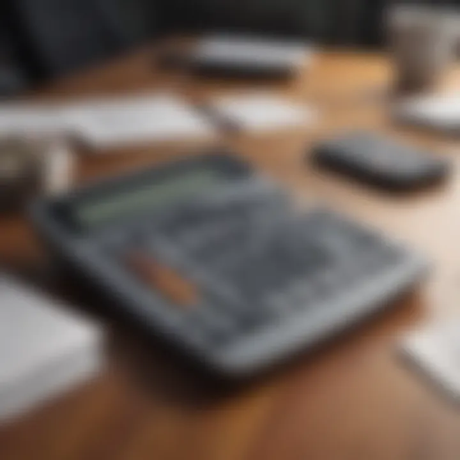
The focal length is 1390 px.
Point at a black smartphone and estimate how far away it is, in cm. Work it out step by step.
Pixel: (380, 161)
Edges: (314, 149), (448, 173)
Apparent span = sqrt((448 - 314)^2 + (173 - 149)^2) = 136 px
Physical span: about 9.5 cm
Depth = focal length * physical span / apparent span = 1390 * 9.5 / 136 = 97.1 cm
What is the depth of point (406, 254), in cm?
79.7
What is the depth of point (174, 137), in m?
1.033
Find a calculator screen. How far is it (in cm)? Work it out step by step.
Pixel: (144, 197)
Edges: (74, 218), (221, 176)
Apparent span = sqrt((221 - 74)^2 + (218 - 176)^2) = 153 px
Physical span: about 9.2 cm
Depth = focal length * physical span / apparent span = 1390 * 9.2 / 153 = 83.6 cm
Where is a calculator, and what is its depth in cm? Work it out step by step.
Pixel: (223, 260)
Edges: (35, 219), (402, 292)
Apparent span = sqrt((402 - 35)^2 + (292 - 219)^2) = 374 px
Physical span: about 21.0 cm
Depth = focal length * physical span / apparent span = 1390 * 21.0 / 374 = 78.0 cm
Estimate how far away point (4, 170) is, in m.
0.869
